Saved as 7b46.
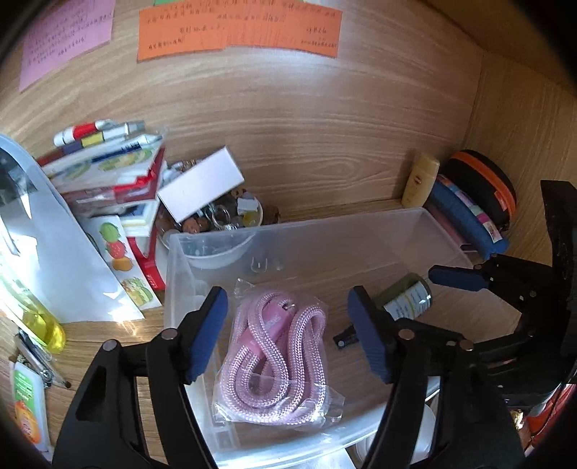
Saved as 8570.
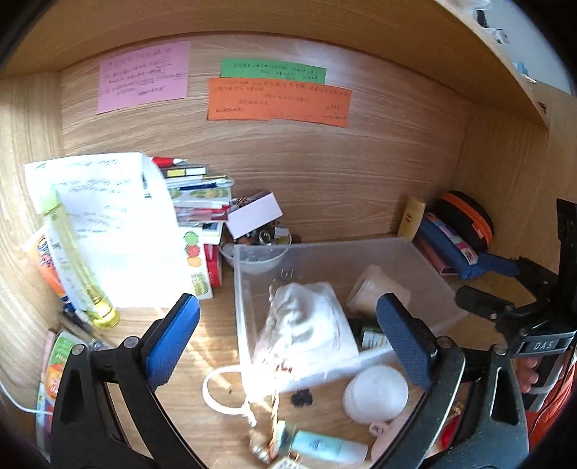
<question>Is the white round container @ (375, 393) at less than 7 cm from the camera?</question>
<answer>No.</answer>
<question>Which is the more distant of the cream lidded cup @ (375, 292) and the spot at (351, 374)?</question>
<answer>cream lidded cup @ (375, 292)</answer>
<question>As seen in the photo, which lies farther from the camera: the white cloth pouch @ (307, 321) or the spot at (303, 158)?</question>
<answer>spot at (303, 158)</answer>
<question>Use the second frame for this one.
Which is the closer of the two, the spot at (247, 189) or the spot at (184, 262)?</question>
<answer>spot at (184, 262)</answer>
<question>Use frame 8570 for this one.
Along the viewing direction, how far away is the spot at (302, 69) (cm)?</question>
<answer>24.6</answer>
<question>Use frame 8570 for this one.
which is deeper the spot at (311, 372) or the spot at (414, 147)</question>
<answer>spot at (414, 147)</answer>
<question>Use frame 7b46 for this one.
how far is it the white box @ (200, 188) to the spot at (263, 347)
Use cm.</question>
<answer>13.5</answer>
